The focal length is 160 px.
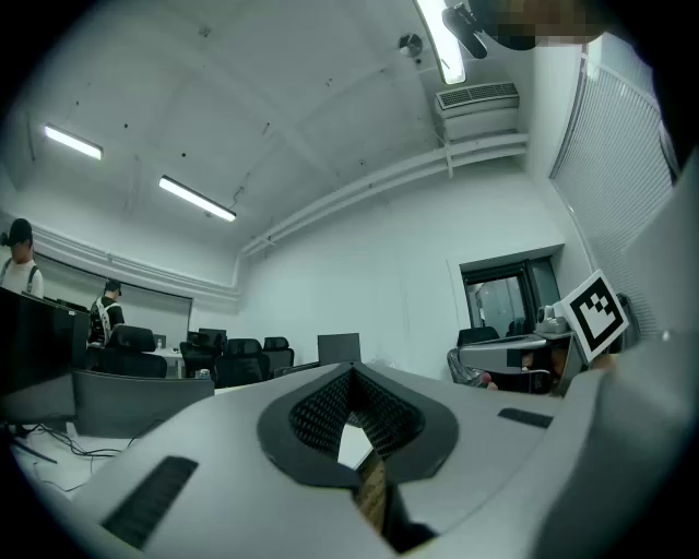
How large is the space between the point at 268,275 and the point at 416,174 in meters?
3.018

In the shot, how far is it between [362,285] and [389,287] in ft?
1.136

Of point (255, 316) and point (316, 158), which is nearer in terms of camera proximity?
point (316, 158)

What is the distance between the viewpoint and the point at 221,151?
1582mm

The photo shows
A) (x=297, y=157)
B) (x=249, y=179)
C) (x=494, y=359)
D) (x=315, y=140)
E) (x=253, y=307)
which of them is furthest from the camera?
(x=253, y=307)

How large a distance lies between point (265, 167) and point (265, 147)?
0.317 m

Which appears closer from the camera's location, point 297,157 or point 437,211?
point 437,211

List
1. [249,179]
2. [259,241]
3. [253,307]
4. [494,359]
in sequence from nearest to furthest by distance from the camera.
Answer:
1. [494,359]
2. [249,179]
3. [259,241]
4. [253,307]

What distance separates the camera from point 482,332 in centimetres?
110.0

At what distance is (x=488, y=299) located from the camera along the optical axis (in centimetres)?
143.6

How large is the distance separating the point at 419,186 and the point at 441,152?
59.4 centimetres

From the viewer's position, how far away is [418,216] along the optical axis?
1.809 meters

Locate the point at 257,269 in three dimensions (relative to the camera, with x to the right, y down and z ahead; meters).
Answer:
(-2.060, -0.260, 3.396)

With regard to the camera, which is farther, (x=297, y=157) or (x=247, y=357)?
(x=297, y=157)

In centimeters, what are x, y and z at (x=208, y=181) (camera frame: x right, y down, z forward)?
(-228.4, -160.5, 193.2)

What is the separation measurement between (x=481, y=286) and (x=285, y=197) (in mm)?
3135

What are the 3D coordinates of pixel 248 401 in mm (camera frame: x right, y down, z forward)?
(-48, 57, 61)

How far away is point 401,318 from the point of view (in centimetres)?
165.2

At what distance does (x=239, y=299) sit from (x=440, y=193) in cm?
437.1

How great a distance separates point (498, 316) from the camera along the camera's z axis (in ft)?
4.478

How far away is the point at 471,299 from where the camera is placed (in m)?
1.514

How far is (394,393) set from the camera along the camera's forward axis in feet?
0.221

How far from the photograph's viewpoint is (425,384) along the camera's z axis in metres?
0.072
